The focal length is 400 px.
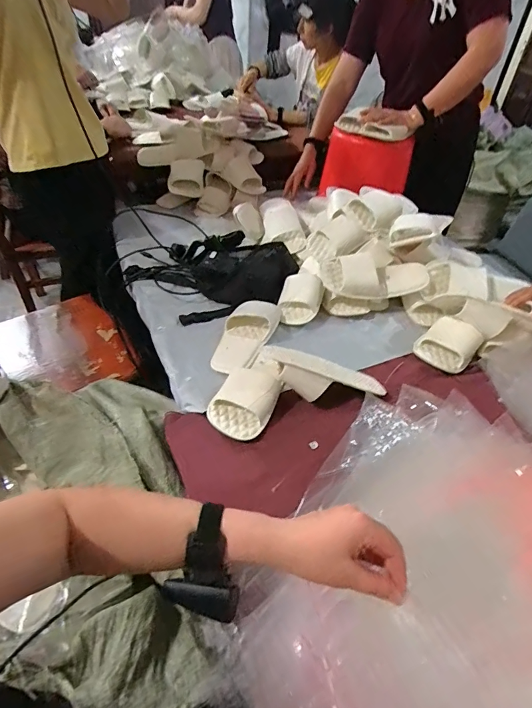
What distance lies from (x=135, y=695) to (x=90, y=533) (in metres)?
0.27

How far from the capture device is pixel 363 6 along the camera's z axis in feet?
4.14

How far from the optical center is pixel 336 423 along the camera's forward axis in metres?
0.67

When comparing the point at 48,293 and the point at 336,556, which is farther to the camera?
the point at 48,293

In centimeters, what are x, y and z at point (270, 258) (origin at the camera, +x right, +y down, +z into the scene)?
(1.2, -23.3, 95.7)

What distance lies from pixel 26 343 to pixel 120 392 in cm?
43.7

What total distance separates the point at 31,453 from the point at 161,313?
36.7 centimetres

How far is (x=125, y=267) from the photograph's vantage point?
3.236 ft

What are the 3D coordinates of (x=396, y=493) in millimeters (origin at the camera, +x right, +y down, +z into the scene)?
(180, 194, 547)

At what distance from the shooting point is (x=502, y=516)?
20.55 inches

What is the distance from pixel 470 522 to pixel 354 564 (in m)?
0.26

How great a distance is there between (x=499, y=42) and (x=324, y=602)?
1400mm

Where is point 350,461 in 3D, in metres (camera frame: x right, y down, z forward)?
(0.122, 0.155, 0.569)

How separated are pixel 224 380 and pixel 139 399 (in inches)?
12.17

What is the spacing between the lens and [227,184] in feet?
4.52

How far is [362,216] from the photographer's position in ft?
3.32

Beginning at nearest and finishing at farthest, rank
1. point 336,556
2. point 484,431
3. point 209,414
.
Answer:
point 336,556
point 484,431
point 209,414

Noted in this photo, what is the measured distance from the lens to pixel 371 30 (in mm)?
1285

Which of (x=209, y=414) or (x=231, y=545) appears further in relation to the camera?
(x=209, y=414)

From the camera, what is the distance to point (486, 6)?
3.559 feet

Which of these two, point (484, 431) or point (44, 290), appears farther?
point (44, 290)

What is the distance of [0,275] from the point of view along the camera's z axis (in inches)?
87.02

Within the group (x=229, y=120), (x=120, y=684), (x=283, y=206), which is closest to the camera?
(x=120, y=684)
